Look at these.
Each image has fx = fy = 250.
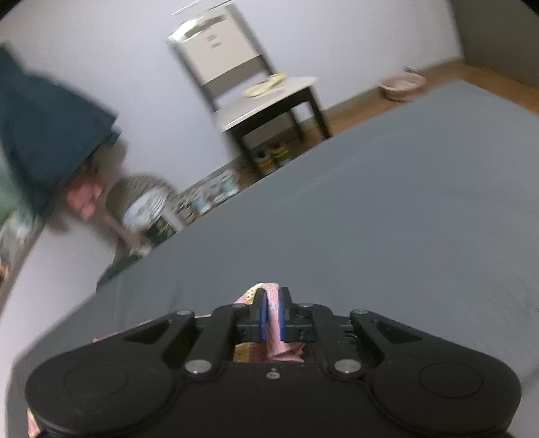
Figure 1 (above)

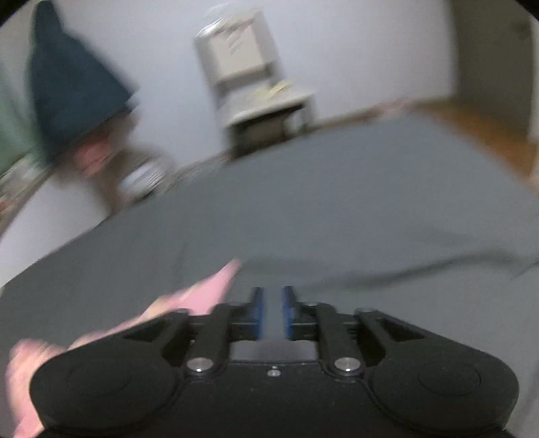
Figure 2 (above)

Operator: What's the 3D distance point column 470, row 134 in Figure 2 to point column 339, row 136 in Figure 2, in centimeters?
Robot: roughly 169.3 centimetres
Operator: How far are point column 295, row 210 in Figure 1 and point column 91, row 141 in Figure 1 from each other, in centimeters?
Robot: About 110.0 centimetres.
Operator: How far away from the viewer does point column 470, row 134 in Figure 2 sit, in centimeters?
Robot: About 138.1 centimetres.
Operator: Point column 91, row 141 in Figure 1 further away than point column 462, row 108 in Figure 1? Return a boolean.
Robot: true
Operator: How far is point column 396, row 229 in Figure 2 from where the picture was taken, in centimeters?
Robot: Roughly 31.3 centimetres from the viewpoint.
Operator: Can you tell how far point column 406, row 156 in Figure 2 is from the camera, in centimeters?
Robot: The camera is 43.5 centimetres from point column 406, row 156 in Figure 2.
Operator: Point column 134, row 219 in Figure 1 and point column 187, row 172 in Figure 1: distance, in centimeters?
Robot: Roughly 46.7 centimetres in a straight line.
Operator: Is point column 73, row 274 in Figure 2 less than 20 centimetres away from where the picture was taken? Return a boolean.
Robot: false
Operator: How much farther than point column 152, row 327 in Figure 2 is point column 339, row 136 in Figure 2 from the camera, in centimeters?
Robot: 47.0 centimetres.
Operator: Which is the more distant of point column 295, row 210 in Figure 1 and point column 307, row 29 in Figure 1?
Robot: Point column 307, row 29 in Figure 1 is the more distant one.
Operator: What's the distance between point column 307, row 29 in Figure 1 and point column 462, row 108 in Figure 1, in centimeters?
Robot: It comes to 121.0 centimetres.
